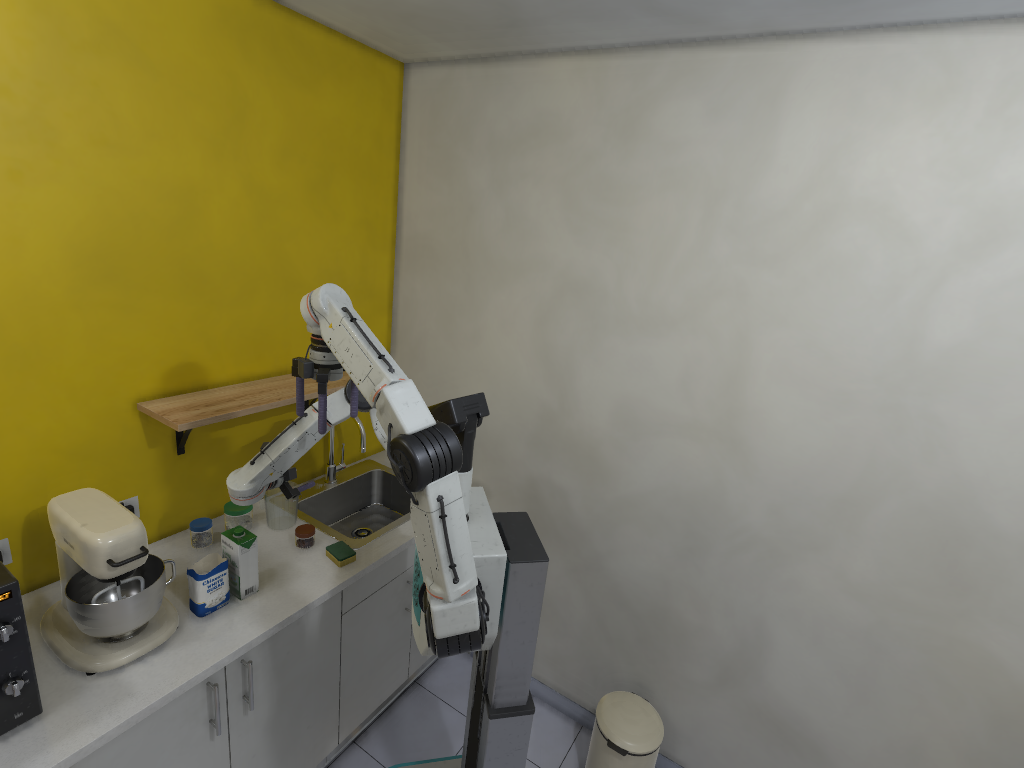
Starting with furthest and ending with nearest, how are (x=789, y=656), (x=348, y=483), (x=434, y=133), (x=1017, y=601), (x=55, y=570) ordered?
1. (x=348, y=483)
2. (x=434, y=133)
3. (x=789, y=656)
4. (x=55, y=570)
5. (x=1017, y=601)

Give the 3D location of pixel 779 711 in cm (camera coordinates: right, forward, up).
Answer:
(93.7, 179.7, -114.7)

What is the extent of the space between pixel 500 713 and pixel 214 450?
4.274 feet

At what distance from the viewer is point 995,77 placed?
1.24 metres

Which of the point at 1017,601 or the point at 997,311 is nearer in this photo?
the point at 997,311

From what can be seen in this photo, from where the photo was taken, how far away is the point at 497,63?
1.90 meters

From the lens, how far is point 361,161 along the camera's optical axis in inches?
81.00

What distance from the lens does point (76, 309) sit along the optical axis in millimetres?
1390

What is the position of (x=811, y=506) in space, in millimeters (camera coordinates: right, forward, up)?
(946, 1622, -387)

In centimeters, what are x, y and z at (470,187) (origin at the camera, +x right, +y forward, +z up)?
(-16.7, 206.1, 78.9)

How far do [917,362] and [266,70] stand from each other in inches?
84.65

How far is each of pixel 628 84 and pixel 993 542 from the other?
1.71 meters

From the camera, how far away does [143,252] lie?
149.1 cm

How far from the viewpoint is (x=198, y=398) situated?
1.66 metres

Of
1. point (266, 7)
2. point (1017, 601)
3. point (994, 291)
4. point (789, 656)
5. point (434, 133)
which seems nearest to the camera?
point (994, 291)

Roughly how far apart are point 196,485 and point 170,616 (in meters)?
0.53

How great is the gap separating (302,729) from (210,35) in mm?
2189

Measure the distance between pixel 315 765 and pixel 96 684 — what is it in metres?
0.93

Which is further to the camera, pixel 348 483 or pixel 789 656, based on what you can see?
pixel 348 483

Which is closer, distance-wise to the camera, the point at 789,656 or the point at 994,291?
the point at 994,291

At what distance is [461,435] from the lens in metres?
1.15

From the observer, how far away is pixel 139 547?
1.25m

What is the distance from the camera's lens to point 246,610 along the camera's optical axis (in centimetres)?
148.4
